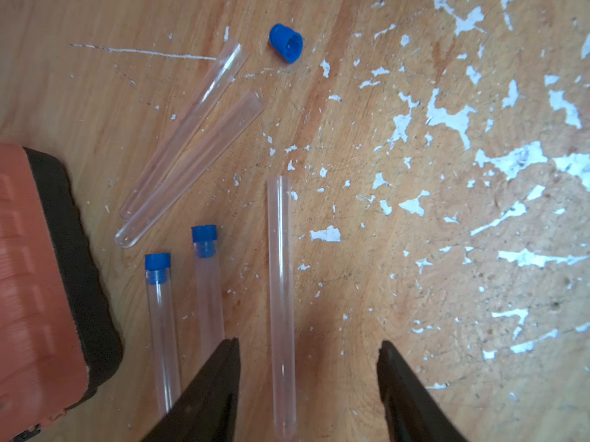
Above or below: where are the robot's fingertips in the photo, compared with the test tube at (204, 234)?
below
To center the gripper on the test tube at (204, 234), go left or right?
left
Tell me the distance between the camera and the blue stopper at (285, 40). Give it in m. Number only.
0.157
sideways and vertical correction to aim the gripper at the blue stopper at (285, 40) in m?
left: 0.016, up: 0.109
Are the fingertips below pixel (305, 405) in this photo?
no
